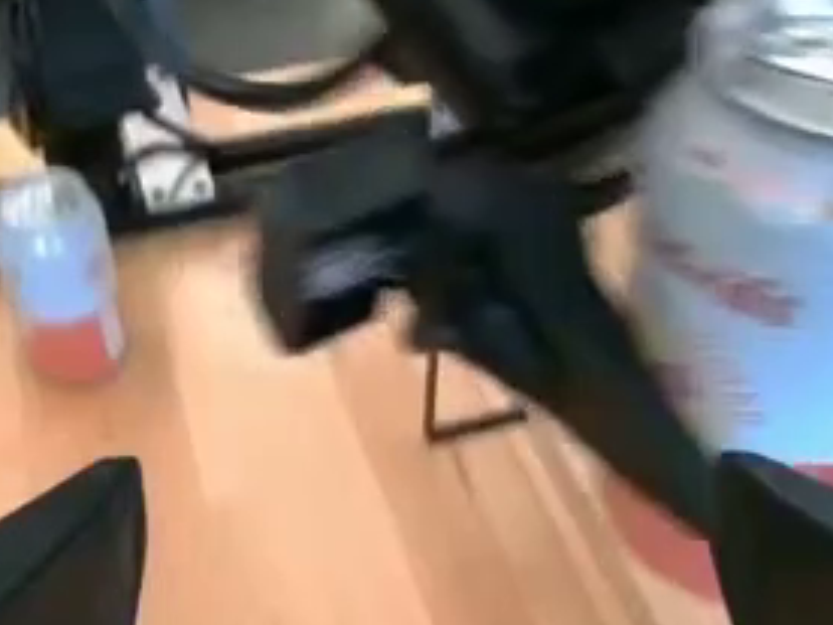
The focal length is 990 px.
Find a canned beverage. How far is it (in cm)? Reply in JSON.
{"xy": [49, 246], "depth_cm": 53.4}
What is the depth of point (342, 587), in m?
0.503
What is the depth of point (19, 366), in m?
0.622
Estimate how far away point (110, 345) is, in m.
0.598
